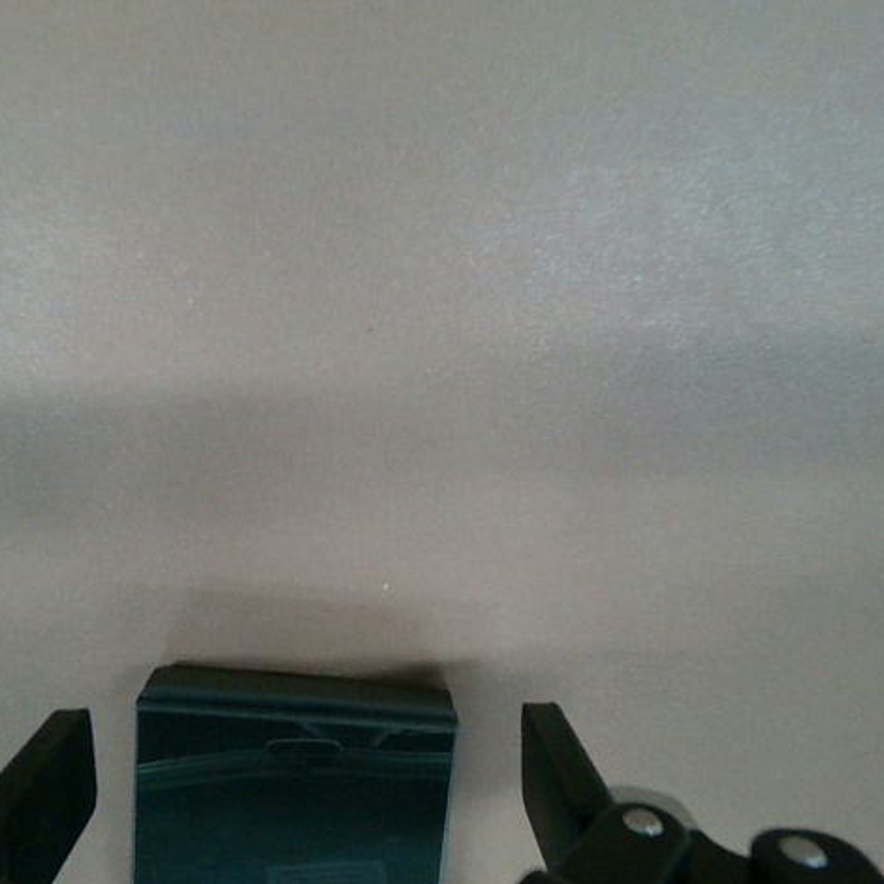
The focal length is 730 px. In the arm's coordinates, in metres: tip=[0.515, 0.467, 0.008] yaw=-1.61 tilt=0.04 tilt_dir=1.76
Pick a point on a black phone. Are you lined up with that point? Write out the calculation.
Black phone: pixel (296, 811)
Where the gripper would land: (308, 719)
Offset right in the picture: about -0.003 m
Offset up in the picture: about -0.018 m
Picture right, in the arm's axes = (cos(yaw), sin(yaw)) = (cos(-1.61), sin(-1.61)) = (-0.039, -0.999)
Picture up, in the arm's axes = (-sin(yaw), cos(yaw)) = (0.999, -0.039)
Move = offset right * picture right + offset up * picture up = -0.003 * (-0.039, -0.999) + (-0.018) * (0.999, -0.039) = (-0.018, 0.004) m
Target = tip + move = (0.515, 0.467) + (-0.018, 0.004) = (0.497, 0.471) m
Distance to move = sqrt((-0.018)^2 + 0.004^2) = 0.018 m
Lined up (within 0.02 m)? 0.018 < 0.02, so yes
